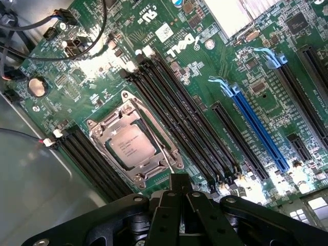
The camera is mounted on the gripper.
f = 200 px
- Tell me the distance between the camera and the green board located at (205, 82).
- 187 millimetres.
- Give the depth of the spot at pixel (292, 107) relative to the camera.
- 179 millimetres.
- Is the spot at pixel (129, 153) nearer the camera than the spot at pixel (223, 35), or is it the reverse?
- The spot at pixel (223, 35).
- How far off is the green board located at (205, 82) from the spot at pixel (129, 153)?
- 110 millimetres.
- What's the distance from my viewpoint to the spot at pixel (25, 179)?
- 204 millimetres.
- how far is it the spot at pixel (111, 143) to the spot at pixel (25, 179)
- 94 millimetres.
